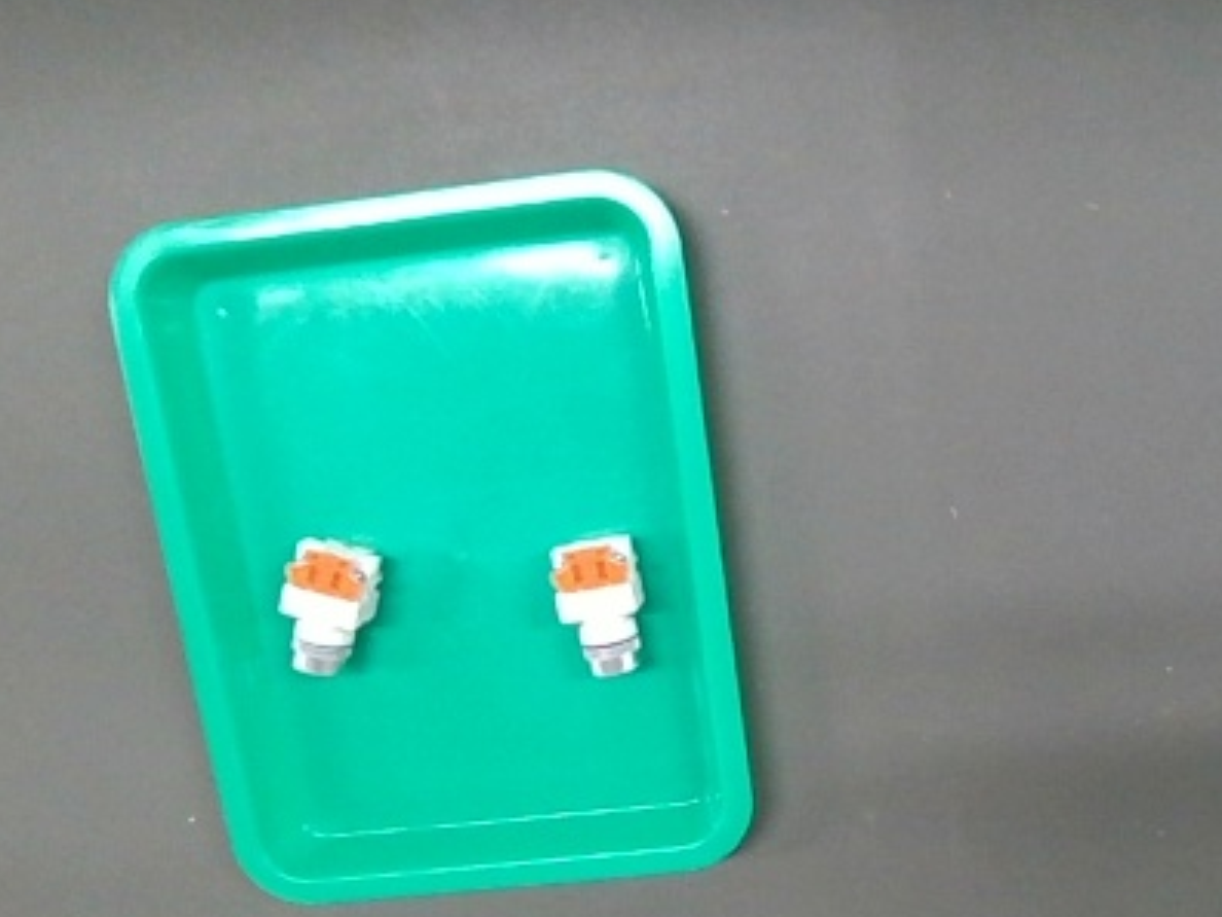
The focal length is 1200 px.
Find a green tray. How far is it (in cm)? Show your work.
Pixel: (439, 378)
Edge pixels: (387, 199), (475, 888)
Size in the image = sqrt((475 - 387)^2 + (888 - 199)^2) = 695 px
Physical size: about 33.1 cm
Depth = focal length * physical size / size in the image = 1200 * 33.1 / 695 = 57.2 cm
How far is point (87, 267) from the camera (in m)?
0.57
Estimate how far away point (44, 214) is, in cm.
56.1
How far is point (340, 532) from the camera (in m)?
0.59
